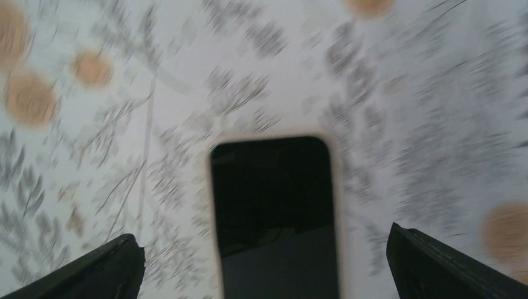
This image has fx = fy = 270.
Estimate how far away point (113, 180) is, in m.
0.156
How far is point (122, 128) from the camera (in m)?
0.154
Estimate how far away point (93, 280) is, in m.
0.072
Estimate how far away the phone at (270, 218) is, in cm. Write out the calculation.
True size ≈ 7.9 cm
Endpoints: (214, 223), (343, 213)
Size in the image = √((343 − 214)² + (223 − 213)²) = 129 px
Depth = focal length × true size ÷ size in the image = 270 × 7.9 ÷ 129 = 16.5 cm
